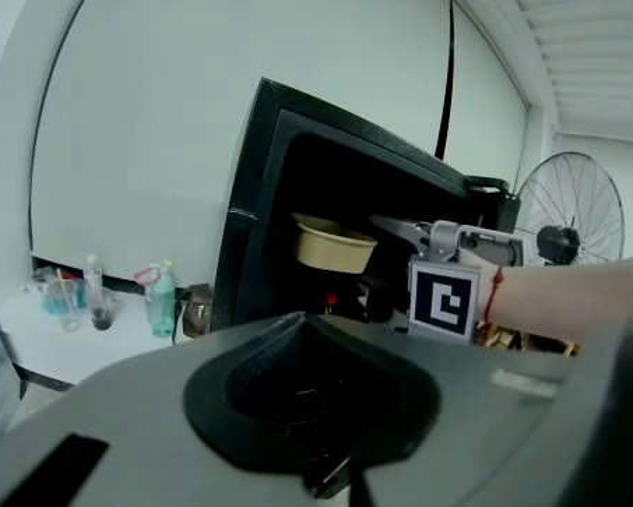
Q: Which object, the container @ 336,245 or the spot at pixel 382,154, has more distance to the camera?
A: The container @ 336,245.
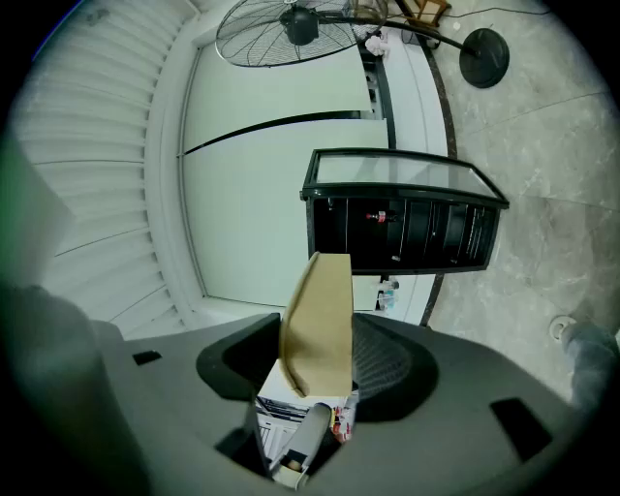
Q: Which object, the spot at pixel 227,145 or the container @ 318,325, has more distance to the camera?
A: The spot at pixel 227,145.
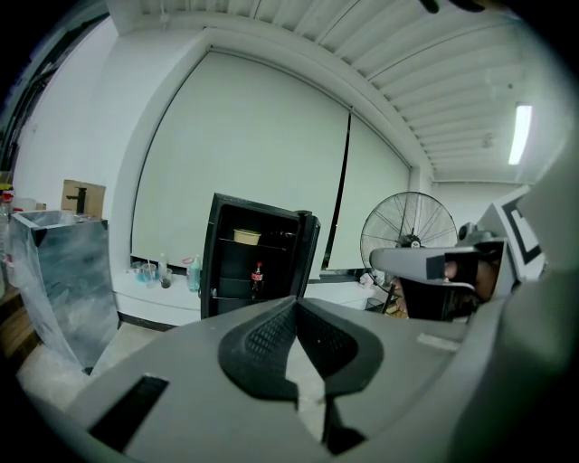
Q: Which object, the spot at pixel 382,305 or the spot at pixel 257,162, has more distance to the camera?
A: The spot at pixel 382,305.
